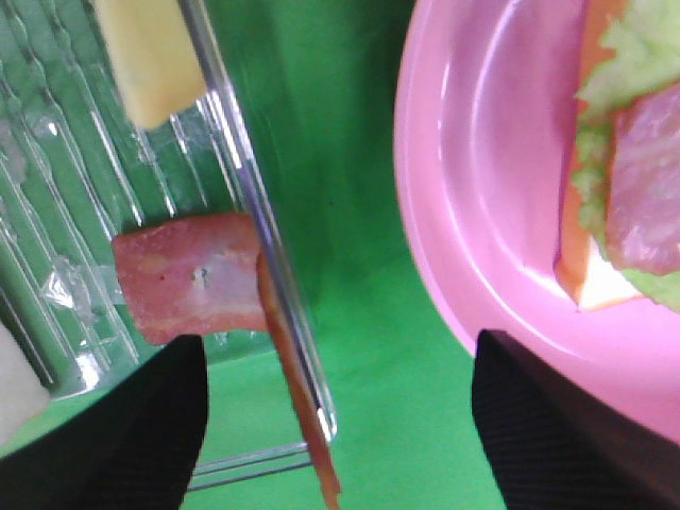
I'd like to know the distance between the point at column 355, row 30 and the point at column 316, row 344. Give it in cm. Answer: Approximately 10.6 centimetres.
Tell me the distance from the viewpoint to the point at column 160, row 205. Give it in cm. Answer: It's about 16.8 centimetres away.
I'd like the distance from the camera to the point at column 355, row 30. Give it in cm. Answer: I'd estimate 15.0 centimetres.
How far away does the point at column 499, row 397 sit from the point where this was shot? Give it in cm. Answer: Maybe 10.4 centimetres.
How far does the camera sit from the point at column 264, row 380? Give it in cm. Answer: Roughly 19.4 centimetres.
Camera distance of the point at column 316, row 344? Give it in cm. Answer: Around 18.8 centimetres.
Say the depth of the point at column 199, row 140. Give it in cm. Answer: Its depth is about 16.1 centimetres.
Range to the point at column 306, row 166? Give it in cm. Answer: I'd estimate 16.4 centimetres.
